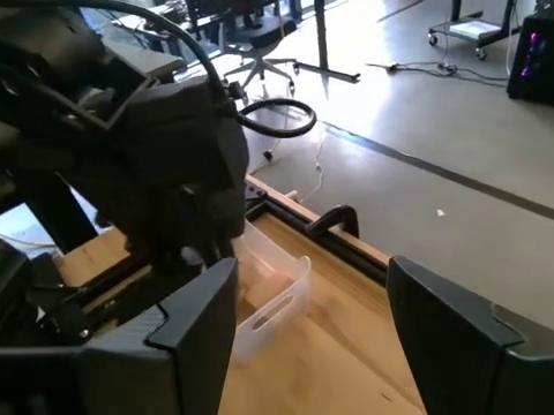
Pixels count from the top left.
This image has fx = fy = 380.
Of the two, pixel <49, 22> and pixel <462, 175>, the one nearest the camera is pixel <49, 22>.
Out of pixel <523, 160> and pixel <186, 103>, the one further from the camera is pixel <523, 160>.
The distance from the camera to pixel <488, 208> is 175.0 centimetres.
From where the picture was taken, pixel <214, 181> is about 26.0 centimetres away.
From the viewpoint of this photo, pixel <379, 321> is 44.3 centimetres away.
